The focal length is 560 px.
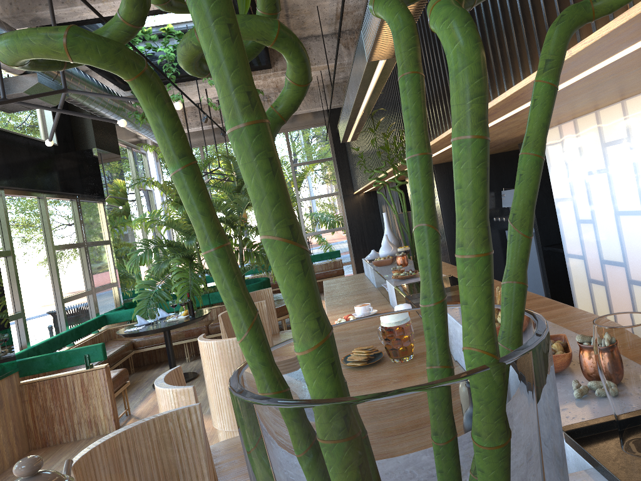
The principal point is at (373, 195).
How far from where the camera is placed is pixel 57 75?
18.8ft

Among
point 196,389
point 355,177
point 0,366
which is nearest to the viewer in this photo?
point 0,366

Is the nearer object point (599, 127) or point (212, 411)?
point (212, 411)

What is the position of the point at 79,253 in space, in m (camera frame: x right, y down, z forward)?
(-4.26, 0.83, 8.05)

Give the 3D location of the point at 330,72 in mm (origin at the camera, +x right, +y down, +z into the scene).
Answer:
(-855, -2453, 11083)

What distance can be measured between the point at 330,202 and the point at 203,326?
5523 mm

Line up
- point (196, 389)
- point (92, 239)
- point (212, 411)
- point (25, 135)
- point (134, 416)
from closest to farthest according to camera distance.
point (212, 411) → point (134, 416) → point (196, 389) → point (25, 135) → point (92, 239)

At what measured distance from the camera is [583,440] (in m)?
0.94

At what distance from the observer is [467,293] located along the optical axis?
275mm

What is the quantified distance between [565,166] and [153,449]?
3553 mm

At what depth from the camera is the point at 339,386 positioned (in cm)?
28

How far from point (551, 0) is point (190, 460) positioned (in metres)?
2.02

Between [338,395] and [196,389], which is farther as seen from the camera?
[196,389]

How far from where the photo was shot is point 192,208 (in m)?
0.37

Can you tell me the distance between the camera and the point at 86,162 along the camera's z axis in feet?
27.0

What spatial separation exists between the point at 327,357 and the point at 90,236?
8.95 meters

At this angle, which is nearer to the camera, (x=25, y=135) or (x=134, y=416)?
(x=134, y=416)

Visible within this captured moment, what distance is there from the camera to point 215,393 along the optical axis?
2.95m

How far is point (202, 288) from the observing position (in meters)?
8.77

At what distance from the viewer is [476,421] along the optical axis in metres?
0.27

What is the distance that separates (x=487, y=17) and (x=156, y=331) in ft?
17.5

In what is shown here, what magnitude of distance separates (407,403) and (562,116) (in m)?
3.74

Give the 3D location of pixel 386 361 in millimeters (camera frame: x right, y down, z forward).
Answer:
(11, 133, 449)
